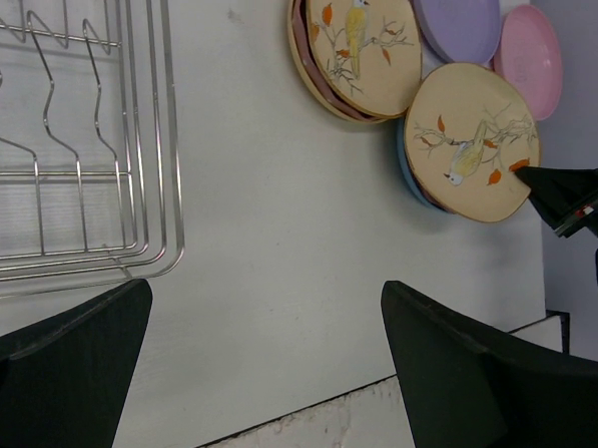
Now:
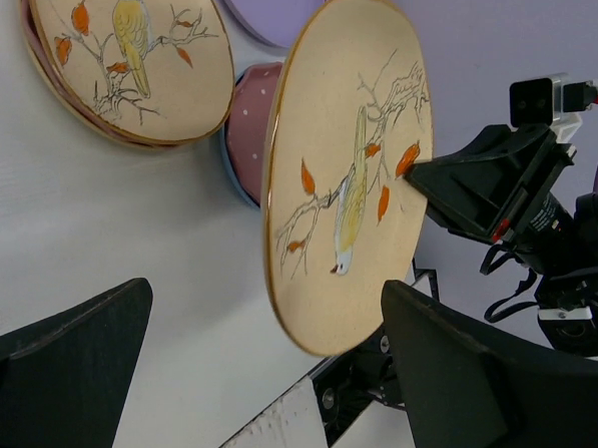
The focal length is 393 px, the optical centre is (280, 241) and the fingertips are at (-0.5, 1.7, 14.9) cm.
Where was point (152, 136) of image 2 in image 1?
[358, 104]
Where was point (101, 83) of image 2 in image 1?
[331, 61]
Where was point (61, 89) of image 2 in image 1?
[305, 60]
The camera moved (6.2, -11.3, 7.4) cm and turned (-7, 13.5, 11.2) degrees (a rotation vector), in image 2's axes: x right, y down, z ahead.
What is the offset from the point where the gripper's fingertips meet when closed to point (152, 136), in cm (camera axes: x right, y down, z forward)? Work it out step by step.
In image 1: (358, 104)
Lens distortion: small
Corrected for the turn = (358, 104) rotated by (7, -13.5, -11.2) degrees = (232, 45)
Disparity in y = 45 - 136 = -91 px
Pixels from centre = 45 - 241 = -196 px
Depth = (focal length × move down - pixels from centre × move ahead) / disparity = (393 × (-11.3) - (-196) × 7.4) / (-91) = (-4440.9 - (-1450.4)) / (-91) = -2990.5 / (-91) = 32.9 cm
Right of the camera = (x - centre x) × depth / focal length = (152 - 280) × 32.9 / 393 = -10.7 cm
Down from the camera = (y - centre y) × depth / focal length = (136 - 241) × 32.9 / 393 = -8.8 cm
Offset = (right, down, depth) - fingertips = (-10.7, -8.8, 32.9) - (-0.5, 1.7, 14.9) = (-10.2, -10.5, 18.0) cm
Would the fingertips close on that exact spot? no
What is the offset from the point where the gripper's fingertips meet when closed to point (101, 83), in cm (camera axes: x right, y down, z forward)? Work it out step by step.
In image 1: (331, 61)
Lens distortion: small
Corrected for the turn = (331, 61) rotated by (7, -13.5, -11.2) degrees = (195, 0)
Disparity in x = 195 - 101 = 94 px
Pixels from centre = 195 - 280 = -85 px
Depth = (focal length × move right - pixels from centre × move ahead) / disparity = (393 × 6.2 - (-85) × 7.4) / 94 = (2436.6 - (-629)) / 94 = 3065.6 / 94 = 32.6 cm
Right of the camera ≈ -15.0 cm
Down from the camera ≈ -13.3 cm
Offset = (right, down, depth) - fingertips = (-15.0, -13.3, 32.6) - (-0.5, 1.7, 14.9) = (-14.5, -15.0, 17.7) cm
Would the fingertips close on that exact spot? no
